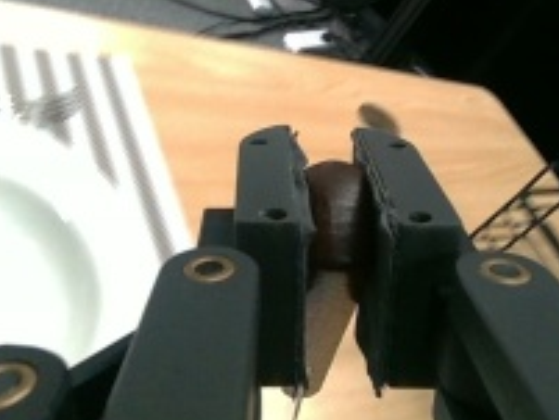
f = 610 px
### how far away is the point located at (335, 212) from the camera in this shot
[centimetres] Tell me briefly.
Somewhere near 9.9 cm.

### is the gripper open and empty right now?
No, it's closed around a dark brown object.

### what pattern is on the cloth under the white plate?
It has dark grey stripes on a white background.

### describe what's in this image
A black two-finger gripper holds a dark brown object over a light wooden table, with a white plate and a fork on a striped placemat to the left and part of a black wire rack to the right.

